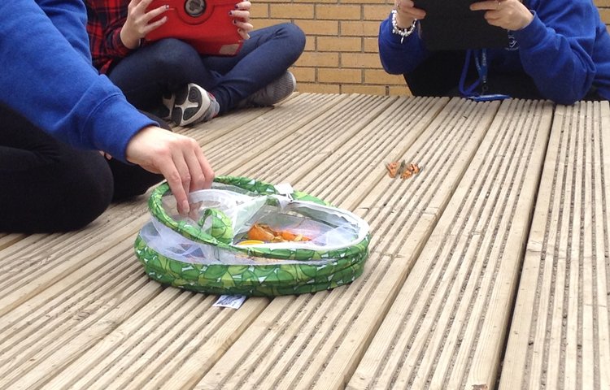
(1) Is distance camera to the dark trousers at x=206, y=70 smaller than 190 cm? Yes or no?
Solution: no
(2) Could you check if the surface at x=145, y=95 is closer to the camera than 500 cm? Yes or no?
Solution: yes
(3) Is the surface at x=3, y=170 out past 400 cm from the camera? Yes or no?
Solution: no
